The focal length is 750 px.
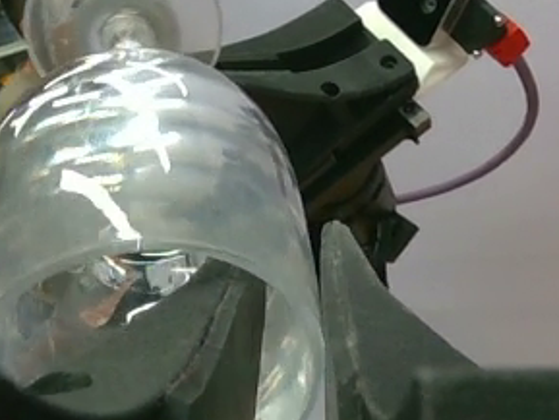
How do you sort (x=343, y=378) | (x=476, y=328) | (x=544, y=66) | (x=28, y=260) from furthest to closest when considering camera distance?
(x=476, y=328)
(x=544, y=66)
(x=28, y=260)
(x=343, y=378)

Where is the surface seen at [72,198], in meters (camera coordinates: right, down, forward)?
(-0.038, -0.002, 0.141)

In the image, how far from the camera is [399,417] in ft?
0.134

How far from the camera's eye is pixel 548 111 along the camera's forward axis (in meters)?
0.690

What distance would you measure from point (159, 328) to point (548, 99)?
0.660m

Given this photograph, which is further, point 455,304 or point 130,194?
point 455,304

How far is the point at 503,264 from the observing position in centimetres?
77.6

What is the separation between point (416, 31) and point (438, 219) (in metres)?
0.465

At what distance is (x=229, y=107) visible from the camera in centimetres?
16.5

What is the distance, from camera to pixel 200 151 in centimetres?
15.0

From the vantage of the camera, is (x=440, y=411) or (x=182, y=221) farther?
(x=182, y=221)

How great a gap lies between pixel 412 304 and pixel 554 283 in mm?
158

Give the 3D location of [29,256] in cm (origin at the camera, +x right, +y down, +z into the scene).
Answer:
(-4.4, 0.8, 13.7)

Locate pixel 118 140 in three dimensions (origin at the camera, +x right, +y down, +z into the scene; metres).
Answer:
(-0.031, -0.014, 0.149)

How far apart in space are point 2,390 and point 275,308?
11.1cm

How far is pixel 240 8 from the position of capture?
78.1cm

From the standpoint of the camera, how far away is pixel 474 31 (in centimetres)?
33.8

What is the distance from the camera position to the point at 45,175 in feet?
0.477

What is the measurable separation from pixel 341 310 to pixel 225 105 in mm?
77

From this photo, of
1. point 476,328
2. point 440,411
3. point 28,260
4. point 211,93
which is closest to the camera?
point 440,411

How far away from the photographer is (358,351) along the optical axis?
0.085 meters

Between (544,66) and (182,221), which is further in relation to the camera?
(544,66)
